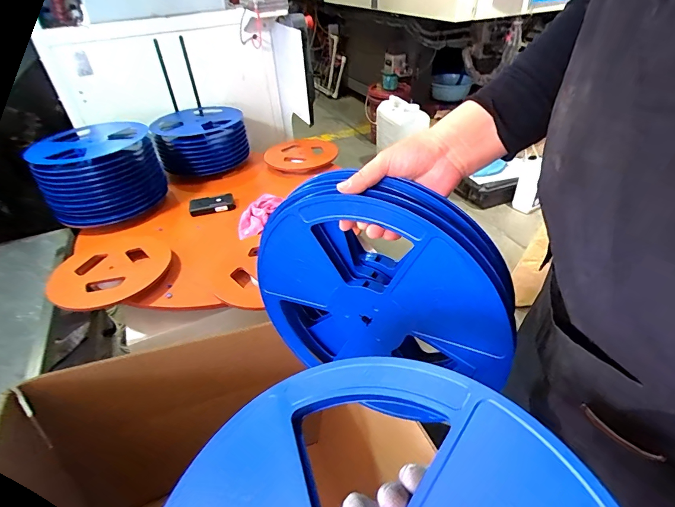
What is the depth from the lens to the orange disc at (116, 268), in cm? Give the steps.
Edges: (46, 296), (171, 250)
Physical size across the view ≈ 33.8 cm
Apparent size = √((171 − 46)² + (296 − 250)²) = 133 px
Focal length ≈ 380 px
Depth = focal length × physical size ÷ apparent size = 380 × 33.8 ÷ 133 = 96.6 cm
